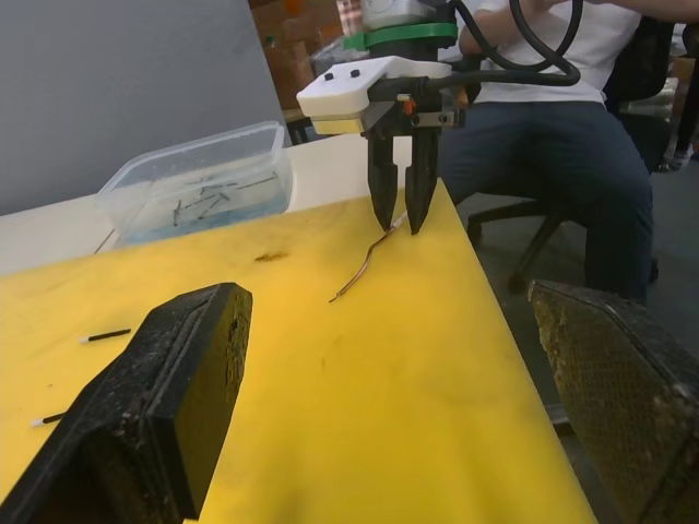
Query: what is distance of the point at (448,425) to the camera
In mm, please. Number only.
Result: 203
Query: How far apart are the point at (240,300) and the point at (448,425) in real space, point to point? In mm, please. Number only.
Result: 146
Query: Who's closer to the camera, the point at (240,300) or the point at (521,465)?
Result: point at (240,300)
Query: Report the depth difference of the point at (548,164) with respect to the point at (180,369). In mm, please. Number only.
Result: 890
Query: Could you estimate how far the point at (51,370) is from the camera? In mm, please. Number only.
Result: 316
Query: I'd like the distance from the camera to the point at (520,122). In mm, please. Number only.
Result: 950
